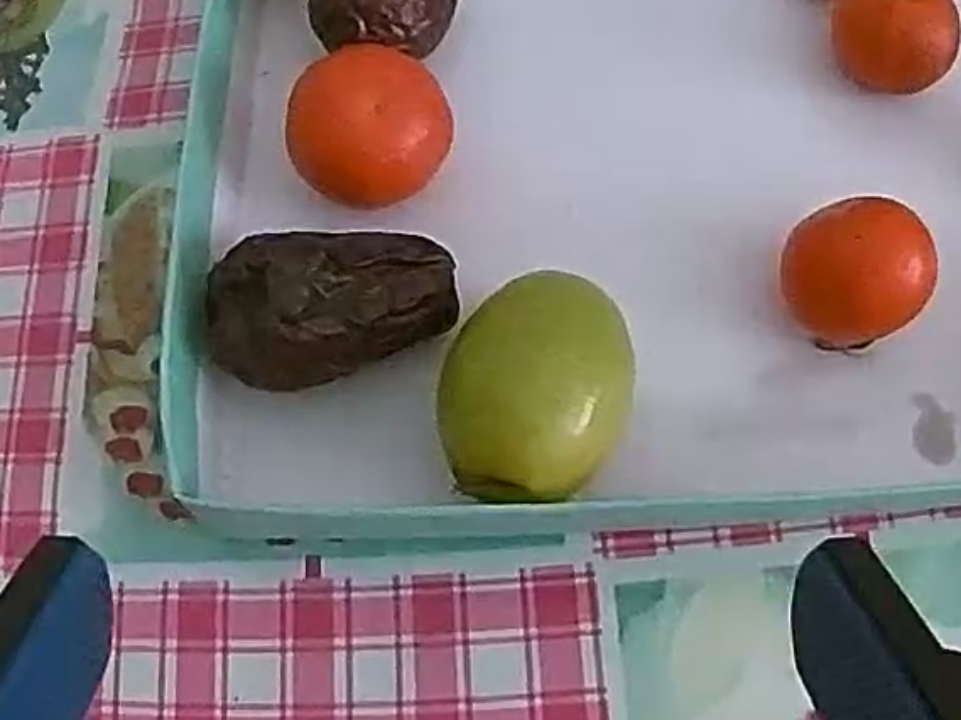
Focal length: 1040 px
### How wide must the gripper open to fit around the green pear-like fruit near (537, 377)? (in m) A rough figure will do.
0.04

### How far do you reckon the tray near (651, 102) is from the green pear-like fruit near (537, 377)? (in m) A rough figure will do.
0.10

